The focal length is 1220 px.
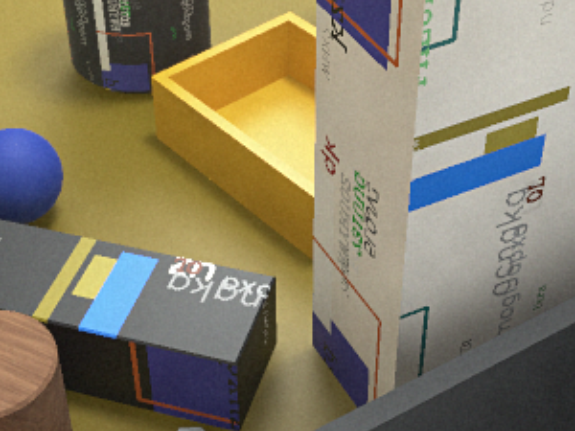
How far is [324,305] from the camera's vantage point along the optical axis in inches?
16.91

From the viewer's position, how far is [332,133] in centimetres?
37.6

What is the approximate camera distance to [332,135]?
37.7 centimetres

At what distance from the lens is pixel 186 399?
42.1cm
